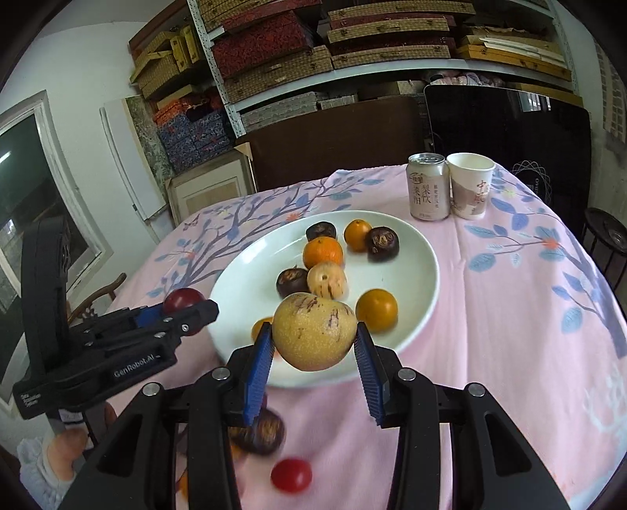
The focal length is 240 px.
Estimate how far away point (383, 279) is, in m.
0.259
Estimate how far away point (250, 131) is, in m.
1.080
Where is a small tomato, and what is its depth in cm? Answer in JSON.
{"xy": [292, 474], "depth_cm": 11.8}
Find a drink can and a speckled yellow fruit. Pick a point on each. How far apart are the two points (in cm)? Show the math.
Drink can: at (428, 190), depth ≈ 29.5 cm
Speckled yellow fruit: at (313, 332), depth ≈ 10.3 cm
Offset in the image plane ≈ 20.5 cm
Depth offset = 29.5 - 10.3 = 19.2 cm
Total distance = √(offset in the image plane² + depth offset²) = √(20.5² + 19.2²) = 28.1 cm
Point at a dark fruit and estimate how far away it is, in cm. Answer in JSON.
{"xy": [260, 431], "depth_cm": 14.5}
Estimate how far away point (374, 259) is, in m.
0.287
